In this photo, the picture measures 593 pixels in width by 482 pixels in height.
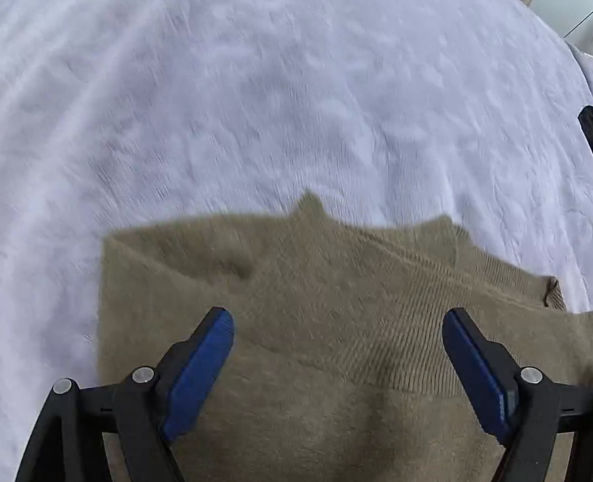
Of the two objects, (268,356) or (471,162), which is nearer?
(268,356)

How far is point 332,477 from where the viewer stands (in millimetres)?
125

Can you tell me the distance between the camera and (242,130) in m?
0.186

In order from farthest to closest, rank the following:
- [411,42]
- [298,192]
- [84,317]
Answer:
[411,42], [298,192], [84,317]

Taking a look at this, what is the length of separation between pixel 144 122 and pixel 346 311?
158 mm

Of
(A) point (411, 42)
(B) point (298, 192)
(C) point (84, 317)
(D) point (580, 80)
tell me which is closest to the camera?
(C) point (84, 317)

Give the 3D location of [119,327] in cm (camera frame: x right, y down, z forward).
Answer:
(-8.4, 4.1, 12.6)

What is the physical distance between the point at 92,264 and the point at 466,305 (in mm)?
225

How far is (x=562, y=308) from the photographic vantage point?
0.693 ft

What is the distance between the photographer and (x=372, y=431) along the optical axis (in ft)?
0.461

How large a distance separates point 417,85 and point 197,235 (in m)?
0.232

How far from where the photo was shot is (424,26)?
0.296 m

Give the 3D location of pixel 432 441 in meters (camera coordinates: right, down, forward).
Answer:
(0.075, 0.120, 0.143)

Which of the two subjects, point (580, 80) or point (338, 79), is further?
point (580, 80)

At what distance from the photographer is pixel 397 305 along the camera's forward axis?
0.170 meters

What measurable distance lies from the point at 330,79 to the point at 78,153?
0.604 ft

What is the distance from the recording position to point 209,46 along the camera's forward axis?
198mm

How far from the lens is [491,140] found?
254 millimetres

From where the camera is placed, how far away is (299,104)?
0.657ft

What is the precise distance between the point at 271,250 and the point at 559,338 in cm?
26.2

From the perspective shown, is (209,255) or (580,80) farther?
(580,80)

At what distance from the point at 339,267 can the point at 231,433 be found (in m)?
0.103

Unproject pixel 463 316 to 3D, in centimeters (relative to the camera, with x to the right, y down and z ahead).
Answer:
(6.0, 2.9, 10.0)
